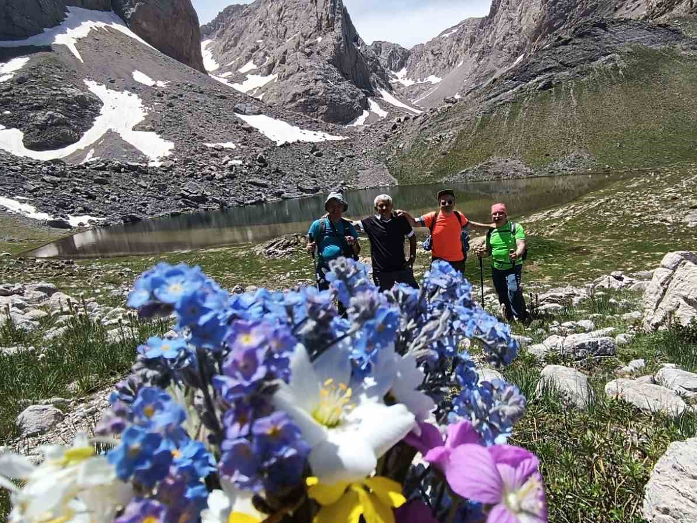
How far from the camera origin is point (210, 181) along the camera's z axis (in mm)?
81288

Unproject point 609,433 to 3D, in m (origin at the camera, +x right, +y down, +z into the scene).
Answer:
(1.93, 1.27, 3.16)

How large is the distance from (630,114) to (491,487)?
3392 inches

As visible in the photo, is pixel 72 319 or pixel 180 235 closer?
pixel 72 319

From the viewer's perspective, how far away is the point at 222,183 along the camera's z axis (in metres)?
81.4

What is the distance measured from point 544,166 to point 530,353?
71545 millimetres

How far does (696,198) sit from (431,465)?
22170mm

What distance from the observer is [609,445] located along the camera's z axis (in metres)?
2.98

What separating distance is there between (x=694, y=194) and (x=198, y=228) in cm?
4348

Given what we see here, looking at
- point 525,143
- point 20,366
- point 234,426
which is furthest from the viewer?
point 525,143

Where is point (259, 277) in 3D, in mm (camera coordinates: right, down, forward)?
(-3909, 705, 20720)

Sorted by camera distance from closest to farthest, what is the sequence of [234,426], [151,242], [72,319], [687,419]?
[234,426] < [687,419] < [72,319] < [151,242]

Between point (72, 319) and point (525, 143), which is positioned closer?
point (72, 319)

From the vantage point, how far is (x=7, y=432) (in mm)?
4924

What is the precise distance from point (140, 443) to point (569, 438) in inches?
124

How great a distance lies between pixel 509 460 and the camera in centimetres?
110

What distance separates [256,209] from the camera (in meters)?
66.4

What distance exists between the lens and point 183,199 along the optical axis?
7096 cm

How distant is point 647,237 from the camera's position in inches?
645

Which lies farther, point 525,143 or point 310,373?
point 525,143

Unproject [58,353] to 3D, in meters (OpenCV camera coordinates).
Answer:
(-4.25, 1.36, 7.12)

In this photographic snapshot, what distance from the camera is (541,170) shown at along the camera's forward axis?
226ft

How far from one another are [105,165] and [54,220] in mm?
27497
